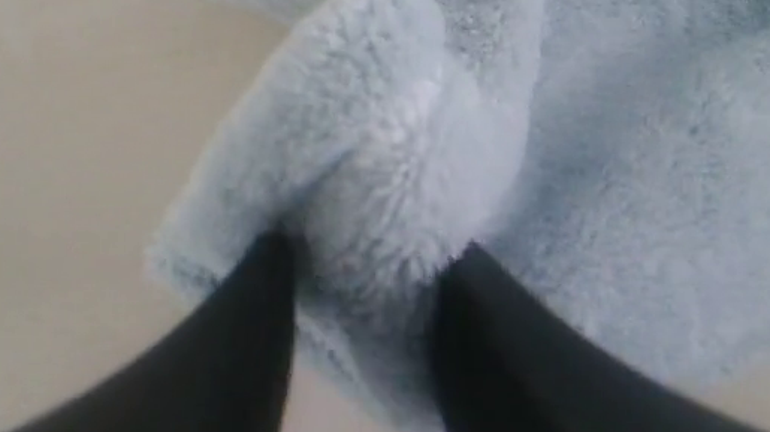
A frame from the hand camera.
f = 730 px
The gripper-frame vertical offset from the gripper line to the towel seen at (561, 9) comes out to 0.032 m up.
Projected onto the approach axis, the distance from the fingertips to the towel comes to 0.094 m.
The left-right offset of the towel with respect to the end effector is 0.052 m right.
